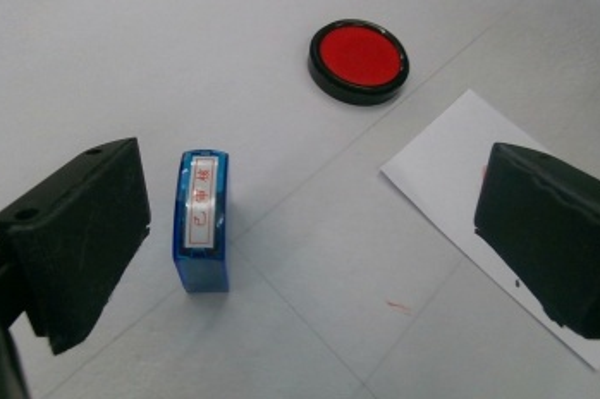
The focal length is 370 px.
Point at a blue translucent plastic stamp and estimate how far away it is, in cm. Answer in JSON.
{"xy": [200, 214], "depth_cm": 14.0}
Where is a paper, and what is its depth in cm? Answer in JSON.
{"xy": [435, 171], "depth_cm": 23.0}
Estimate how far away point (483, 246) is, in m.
0.210
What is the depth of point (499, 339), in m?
0.188
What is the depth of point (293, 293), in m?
0.185
